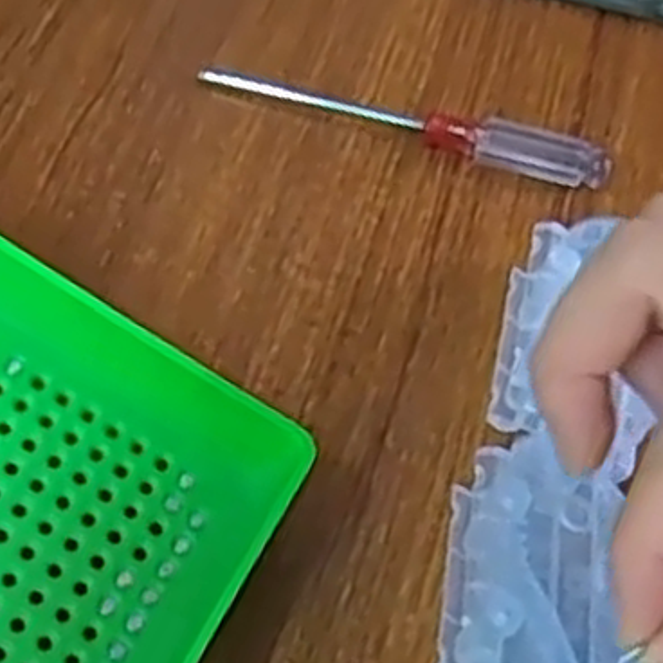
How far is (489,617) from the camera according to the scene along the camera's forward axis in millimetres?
263

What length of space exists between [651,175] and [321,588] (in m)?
0.172

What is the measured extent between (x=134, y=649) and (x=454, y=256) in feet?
0.484

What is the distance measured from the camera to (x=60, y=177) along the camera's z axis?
0.355m

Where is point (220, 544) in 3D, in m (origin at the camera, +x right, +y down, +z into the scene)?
(-0.026, 0.049, 0.283)

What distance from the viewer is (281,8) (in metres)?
0.406

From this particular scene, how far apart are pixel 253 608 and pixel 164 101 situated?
16.7 centimetres

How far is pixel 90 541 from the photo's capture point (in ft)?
0.903

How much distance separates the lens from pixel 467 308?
0.342 meters

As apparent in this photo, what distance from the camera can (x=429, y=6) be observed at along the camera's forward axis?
414 mm

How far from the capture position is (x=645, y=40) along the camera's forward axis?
0.411 meters

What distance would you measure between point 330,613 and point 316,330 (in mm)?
80

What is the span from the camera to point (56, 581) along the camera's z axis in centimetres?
26.9

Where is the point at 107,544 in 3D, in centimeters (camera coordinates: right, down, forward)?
(-5.1, 4.8, 27.6)

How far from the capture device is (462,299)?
344mm

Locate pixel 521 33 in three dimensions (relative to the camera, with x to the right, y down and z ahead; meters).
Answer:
(0.065, -0.102, 0.410)
